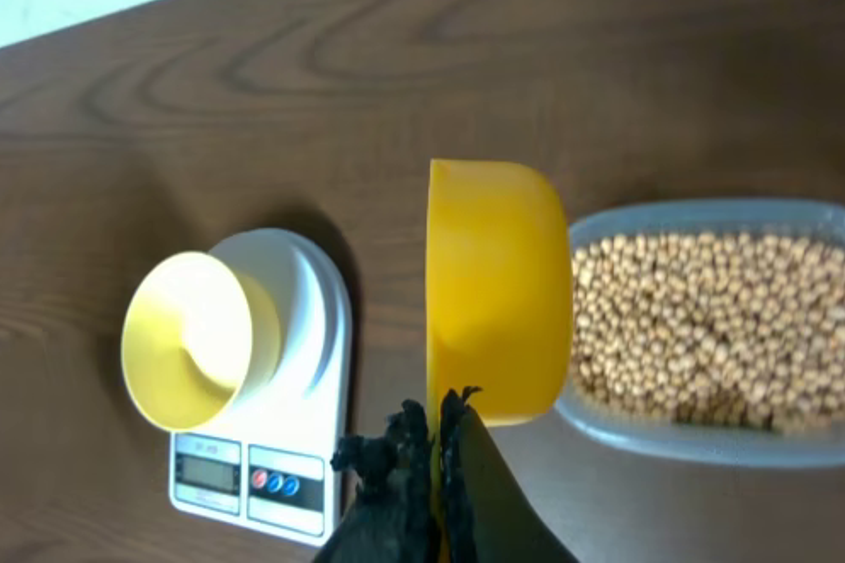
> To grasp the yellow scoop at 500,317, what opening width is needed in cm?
About 3.0 centimetres
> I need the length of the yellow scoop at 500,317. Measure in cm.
About 5.6 centimetres
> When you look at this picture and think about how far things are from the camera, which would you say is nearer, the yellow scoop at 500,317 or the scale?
The yellow scoop
